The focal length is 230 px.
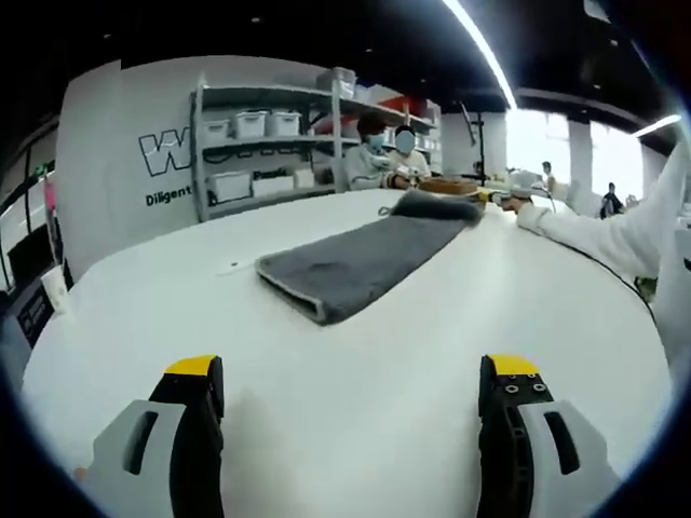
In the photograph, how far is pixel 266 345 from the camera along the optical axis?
0.17m

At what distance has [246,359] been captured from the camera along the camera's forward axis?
5.91 inches

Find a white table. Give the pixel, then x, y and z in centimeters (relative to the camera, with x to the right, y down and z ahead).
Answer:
[356,432], at (0.4, 9.3, 9.7)

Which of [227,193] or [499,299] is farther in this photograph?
[227,193]

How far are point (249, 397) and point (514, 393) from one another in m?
0.15

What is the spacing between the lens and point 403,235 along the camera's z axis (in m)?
0.38

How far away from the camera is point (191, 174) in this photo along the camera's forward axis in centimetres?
187.7

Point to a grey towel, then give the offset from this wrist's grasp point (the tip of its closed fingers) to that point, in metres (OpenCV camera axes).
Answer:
(362, 261), offset (0.018, -0.046, 0.161)

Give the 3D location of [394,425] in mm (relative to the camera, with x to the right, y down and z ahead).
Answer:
(24, 91, 98)

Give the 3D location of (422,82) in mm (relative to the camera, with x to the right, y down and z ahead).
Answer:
(1478, -3561, 3458)

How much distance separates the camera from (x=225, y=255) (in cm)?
37.7

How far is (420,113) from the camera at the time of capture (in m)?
4.36

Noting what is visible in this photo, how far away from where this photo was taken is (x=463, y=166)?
16.762 feet

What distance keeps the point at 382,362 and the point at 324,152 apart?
10.554ft

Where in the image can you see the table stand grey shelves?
(270, 140)

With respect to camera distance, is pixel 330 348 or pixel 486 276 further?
pixel 486 276

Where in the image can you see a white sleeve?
(605,232)

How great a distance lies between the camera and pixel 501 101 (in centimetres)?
376.5

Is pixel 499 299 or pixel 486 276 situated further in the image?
pixel 486 276

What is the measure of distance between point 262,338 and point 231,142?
6.658 ft

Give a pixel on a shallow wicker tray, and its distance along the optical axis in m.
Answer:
[448, 187], 1.053 m

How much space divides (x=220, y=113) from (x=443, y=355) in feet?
9.24
